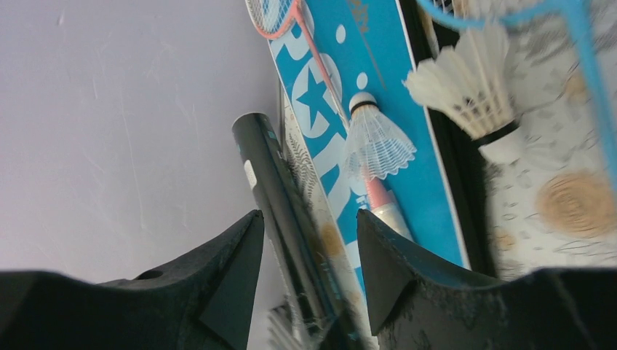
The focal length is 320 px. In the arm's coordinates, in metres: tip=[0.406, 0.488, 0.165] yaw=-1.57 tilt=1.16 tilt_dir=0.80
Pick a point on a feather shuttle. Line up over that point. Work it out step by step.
Feather shuttle: at (466, 87)
Going straight down, the gripper lands at: (493, 182)
Error right in the image ≈ 0.003 m
Error up in the image ≈ 0.064 m
Image right, in the arm's axes = (cos(yaw), sin(yaw)) = (cos(-1.57), sin(-1.57)) = (0.001, -1.000)
Image up, in the arm's axes = (-sin(yaw), cos(yaw)) = (1.000, 0.001)
Move = error right · image right + error up · image up = 0.003 · (0.001, -1.000) + 0.064 · (1.000, 0.001) = (0.064, -0.003) m
Goal = tip + move = (0.406, 0.488) + (0.064, -0.003) = (0.470, 0.485) m
Distance to move = √(0.064² + (-0.003)²) = 0.064 m
Lined up before moving (within 0.02 m)? 0.064 ≥ 0.02, so no
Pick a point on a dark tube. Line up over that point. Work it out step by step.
Dark tube: at (270, 168)
Going straight down, the gripper lands at: (493, 182)
Error right in the image ≈ -0.304 m
Error up in the image ≈ -0.024 m (measured in the arm's xy plane; from this camera angle, the point appears above the landing spot)
Image right, in the arm's axes = (cos(yaw), sin(yaw)) = (cos(-1.57), sin(-1.57)) = (0.001, -1.000)
Image up, in the arm's axes = (-sin(yaw), cos(yaw)) = (1.000, 0.001)
Move = error right · image right + error up · image up = -0.304 · (0.001, -1.000) + (-0.024) · (1.000, 0.001) = (-0.024, 0.304) m
Goal = tip + move = (0.406, 0.488) + (-0.024, 0.304) = (0.382, 0.792) m
Distance to move = √((-0.024)² + 0.304²) = 0.305 m
Lined up before moving (within 0.02 m)? 0.305 ≥ 0.02, so no
